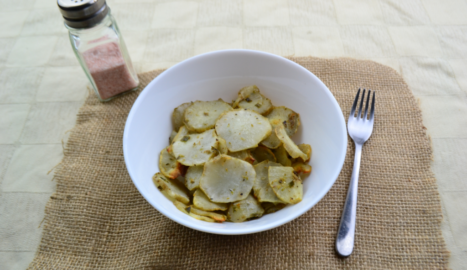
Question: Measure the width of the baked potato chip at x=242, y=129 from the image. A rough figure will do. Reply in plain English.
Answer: The span of the baked potato chip at x=242, y=129 from edge to edge is 49 millimeters.

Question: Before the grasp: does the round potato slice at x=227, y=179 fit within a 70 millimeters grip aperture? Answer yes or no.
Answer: yes

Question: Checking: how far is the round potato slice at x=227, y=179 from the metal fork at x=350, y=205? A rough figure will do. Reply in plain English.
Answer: Between the round potato slice at x=227, y=179 and the metal fork at x=350, y=205, the distance is 118 millimeters.

